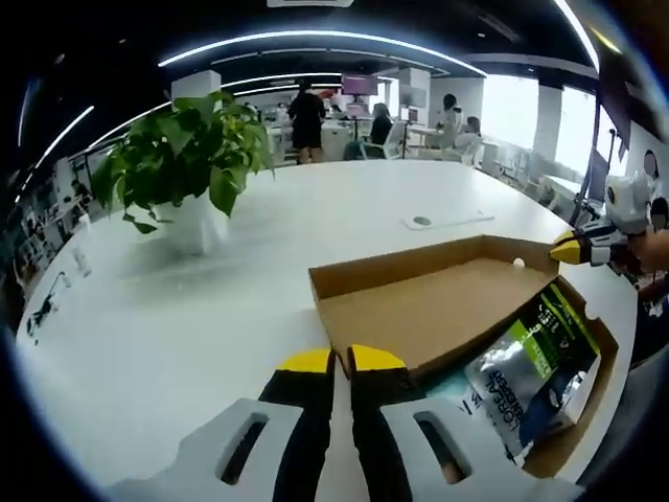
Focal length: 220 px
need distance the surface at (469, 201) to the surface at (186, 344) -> about 30 inches
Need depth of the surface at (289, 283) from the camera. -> about 12 inches
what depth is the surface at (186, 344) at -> about 8 inches
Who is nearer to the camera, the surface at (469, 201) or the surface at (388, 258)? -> the surface at (388, 258)
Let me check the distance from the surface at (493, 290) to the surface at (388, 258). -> about 5 inches
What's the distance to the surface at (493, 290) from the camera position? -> about 8 inches
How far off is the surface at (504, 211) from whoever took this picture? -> about 21 inches
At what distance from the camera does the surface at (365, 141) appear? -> about 104 inches
